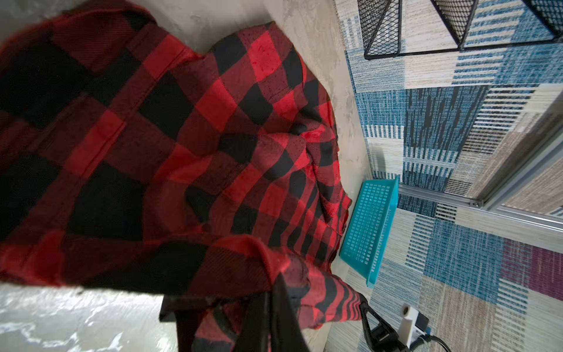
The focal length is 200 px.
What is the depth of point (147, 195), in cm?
14.9
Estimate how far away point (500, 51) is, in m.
0.337
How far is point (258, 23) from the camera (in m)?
0.226
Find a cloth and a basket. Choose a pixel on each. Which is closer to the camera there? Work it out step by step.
Cloth: at (171, 187), depth ≈ 15.6 cm
Basket: at (366, 237), depth ≈ 63.6 cm
Compare the depths: 15.6 < 63.6
Closer: cloth
